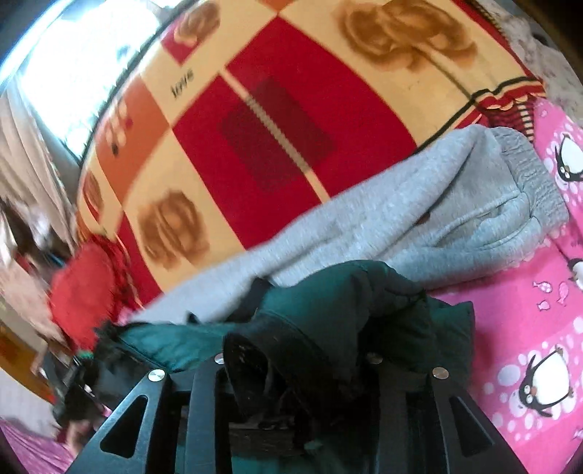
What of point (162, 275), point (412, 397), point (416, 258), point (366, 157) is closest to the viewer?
point (412, 397)

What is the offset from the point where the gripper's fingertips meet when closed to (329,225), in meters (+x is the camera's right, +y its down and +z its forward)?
(0.039, -0.072, 0.116)

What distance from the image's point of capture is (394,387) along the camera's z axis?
0.066 meters

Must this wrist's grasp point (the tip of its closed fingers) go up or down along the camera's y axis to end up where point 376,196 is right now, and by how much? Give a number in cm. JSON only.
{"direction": "up", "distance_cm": 10.1}

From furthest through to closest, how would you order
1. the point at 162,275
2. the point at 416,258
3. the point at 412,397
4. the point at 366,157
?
the point at 162,275 > the point at 366,157 > the point at 416,258 > the point at 412,397

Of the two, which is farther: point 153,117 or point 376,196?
point 153,117

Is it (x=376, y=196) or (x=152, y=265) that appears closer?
(x=376, y=196)

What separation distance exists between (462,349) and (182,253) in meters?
0.434

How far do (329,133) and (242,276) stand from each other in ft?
0.713

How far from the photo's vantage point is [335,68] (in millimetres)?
205

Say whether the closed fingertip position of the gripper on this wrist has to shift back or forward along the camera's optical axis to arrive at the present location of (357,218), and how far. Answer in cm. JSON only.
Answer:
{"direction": "forward", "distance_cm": 9.9}

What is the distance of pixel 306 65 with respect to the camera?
213 millimetres

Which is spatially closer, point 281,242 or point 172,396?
point 172,396

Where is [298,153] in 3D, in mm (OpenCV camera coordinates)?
(8, -133, 269)

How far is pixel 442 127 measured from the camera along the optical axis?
0.625 feet

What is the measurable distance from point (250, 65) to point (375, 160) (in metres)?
0.224

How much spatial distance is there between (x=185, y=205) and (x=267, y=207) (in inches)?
6.28

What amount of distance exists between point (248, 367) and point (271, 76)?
0.326 metres

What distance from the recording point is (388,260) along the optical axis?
0.199 m

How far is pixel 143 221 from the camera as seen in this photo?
1.341ft

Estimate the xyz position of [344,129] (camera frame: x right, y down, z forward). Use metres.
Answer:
(0.062, -0.155, 0.238)

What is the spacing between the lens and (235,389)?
74mm

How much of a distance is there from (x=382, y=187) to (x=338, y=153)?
73 millimetres

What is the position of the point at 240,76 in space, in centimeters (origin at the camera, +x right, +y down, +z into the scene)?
(-7.6, -26.0, 24.2)

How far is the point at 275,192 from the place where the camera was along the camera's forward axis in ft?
0.975

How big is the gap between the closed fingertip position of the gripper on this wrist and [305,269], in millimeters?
121

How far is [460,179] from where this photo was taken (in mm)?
172
